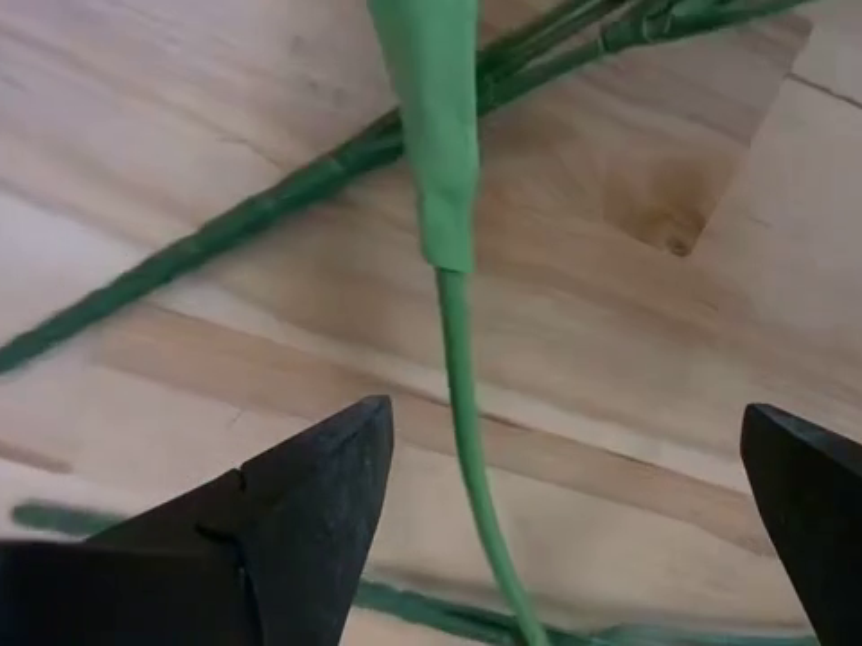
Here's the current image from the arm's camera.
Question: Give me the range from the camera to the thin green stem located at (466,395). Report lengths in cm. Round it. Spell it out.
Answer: eleven centimetres

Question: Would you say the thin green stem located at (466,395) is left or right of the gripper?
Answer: left

